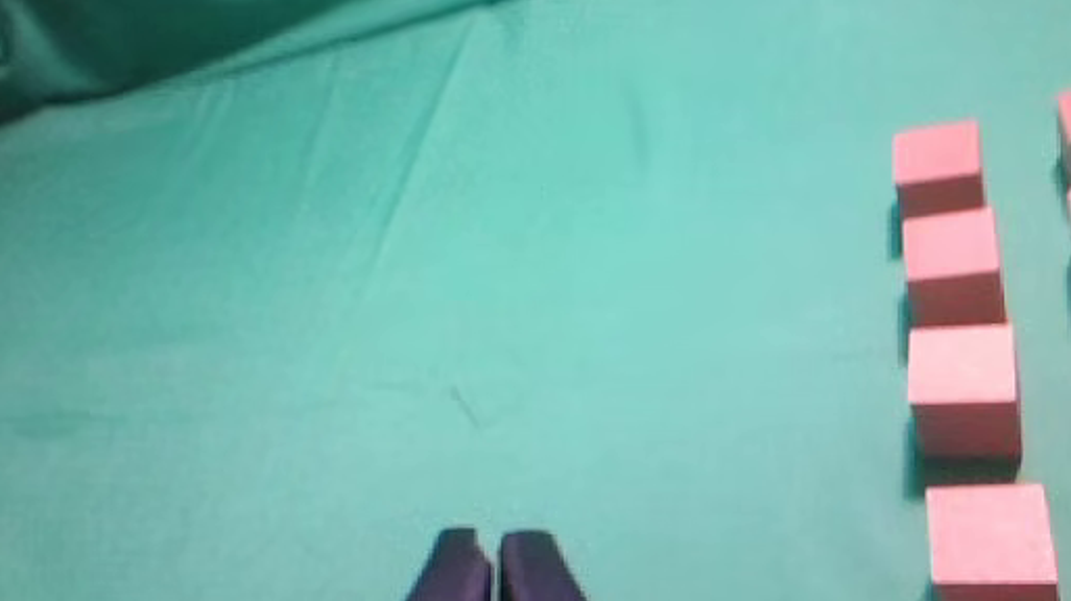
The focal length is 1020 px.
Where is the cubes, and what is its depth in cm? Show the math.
Location: (961, 393)
Edge pixels: (964, 328), (964, 458)
Span in pixels = 458 − 328 = 130 px
Real span ≈ 4.1 cm
Depth = focal length × real span ÷ span in pixels = 1020 × 4.1 ÷ 130 = 32.2 cm
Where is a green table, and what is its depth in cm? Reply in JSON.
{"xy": [243, 462], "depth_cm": 46.9}
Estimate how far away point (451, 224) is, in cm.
53.4
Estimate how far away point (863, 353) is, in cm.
36.7
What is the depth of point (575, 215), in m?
0.494
